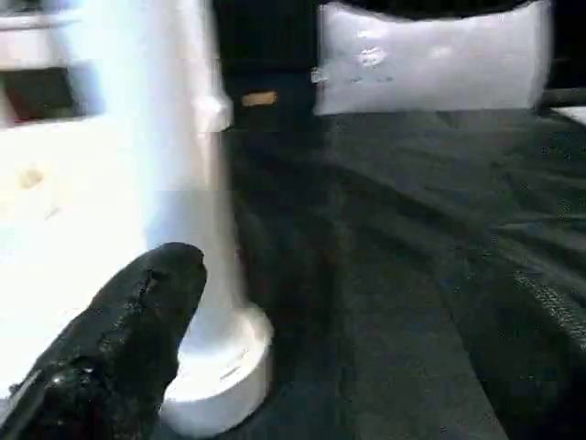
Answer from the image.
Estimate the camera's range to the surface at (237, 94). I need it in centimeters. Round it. 72
